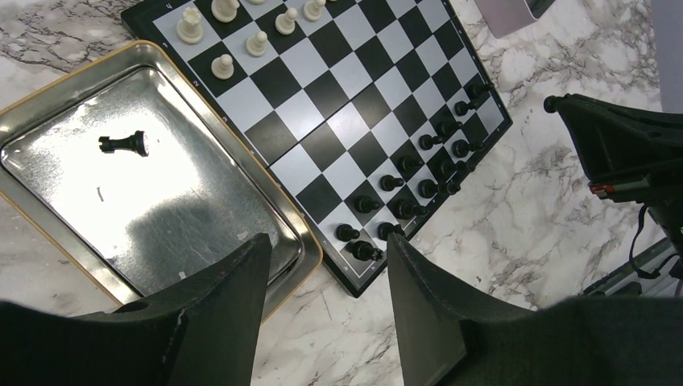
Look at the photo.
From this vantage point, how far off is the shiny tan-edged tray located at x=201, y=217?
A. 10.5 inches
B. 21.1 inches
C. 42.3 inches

A

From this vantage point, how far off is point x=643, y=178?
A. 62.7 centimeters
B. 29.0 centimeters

B

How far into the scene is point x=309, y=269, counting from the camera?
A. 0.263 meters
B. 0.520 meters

A

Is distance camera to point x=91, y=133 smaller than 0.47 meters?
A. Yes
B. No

A

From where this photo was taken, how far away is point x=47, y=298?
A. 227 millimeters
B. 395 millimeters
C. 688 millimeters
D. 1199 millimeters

A

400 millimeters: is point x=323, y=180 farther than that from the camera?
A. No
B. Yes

A

